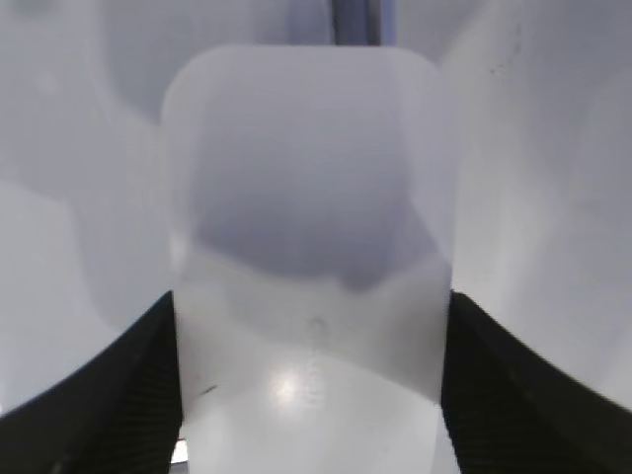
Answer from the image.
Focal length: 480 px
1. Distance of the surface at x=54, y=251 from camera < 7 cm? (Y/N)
N.
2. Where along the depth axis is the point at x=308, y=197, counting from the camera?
The camera is 10 cm from the point at x=308, y=197.
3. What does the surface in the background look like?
It is a pale, greyish-white surface with soft shadows across it.
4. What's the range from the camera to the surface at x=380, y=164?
That's 10 cm.
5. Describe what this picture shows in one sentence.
A blurry close-up shows a smooth, pale object with rounded corners between two black gripper fingers, above a light surface.
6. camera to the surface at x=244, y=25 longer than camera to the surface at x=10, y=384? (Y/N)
N.
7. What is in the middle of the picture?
A pale, rounded rectangular object
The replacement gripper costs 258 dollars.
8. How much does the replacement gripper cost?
258 dollars
